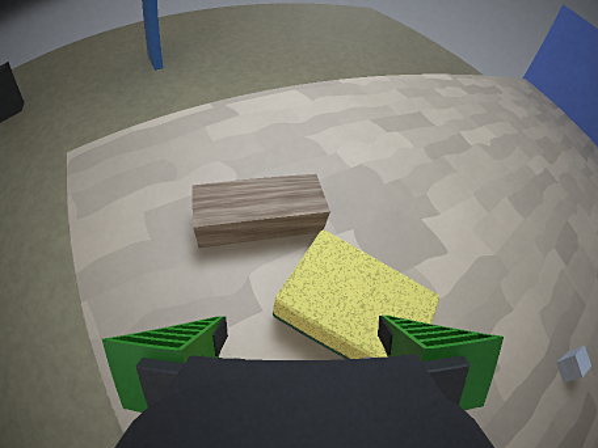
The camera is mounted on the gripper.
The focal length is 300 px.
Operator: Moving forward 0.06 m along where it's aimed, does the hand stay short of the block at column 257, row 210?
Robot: Yes.
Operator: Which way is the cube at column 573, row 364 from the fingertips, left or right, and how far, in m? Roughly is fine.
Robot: Roughly 0.29 m right.
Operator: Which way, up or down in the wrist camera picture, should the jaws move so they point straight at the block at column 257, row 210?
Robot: I'd say up.
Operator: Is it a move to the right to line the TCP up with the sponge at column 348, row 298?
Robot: Yes.
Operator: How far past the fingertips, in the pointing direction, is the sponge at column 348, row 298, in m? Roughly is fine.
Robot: 0.07 m ahead.
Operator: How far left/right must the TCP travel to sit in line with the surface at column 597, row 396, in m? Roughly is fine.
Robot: Something like 0.37 m right.
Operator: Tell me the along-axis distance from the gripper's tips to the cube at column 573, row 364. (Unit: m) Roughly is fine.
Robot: I'd say 0.06 m.
